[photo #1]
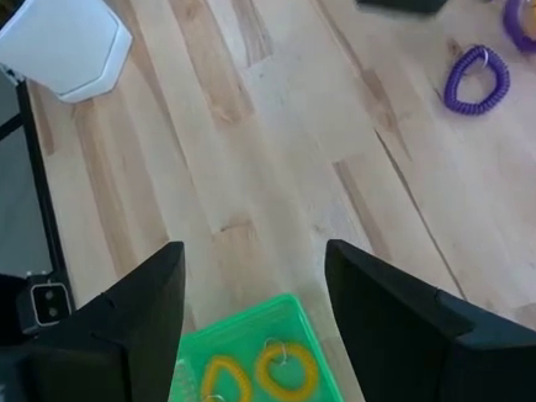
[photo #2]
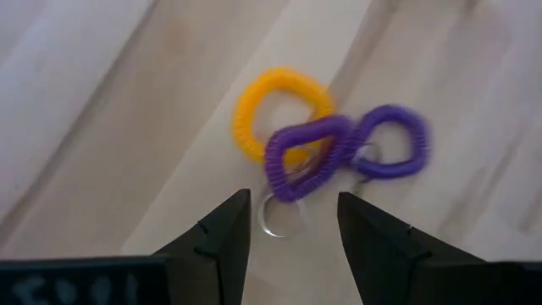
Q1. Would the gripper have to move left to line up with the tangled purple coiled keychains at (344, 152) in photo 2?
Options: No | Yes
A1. No

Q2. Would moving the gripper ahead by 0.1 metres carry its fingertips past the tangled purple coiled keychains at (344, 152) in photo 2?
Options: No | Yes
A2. Yes

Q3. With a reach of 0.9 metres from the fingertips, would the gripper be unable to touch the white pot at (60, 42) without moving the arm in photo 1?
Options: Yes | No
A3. No

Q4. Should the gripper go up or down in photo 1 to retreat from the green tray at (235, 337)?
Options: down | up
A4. up

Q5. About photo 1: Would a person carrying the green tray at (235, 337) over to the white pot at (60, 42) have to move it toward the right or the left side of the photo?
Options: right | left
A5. left

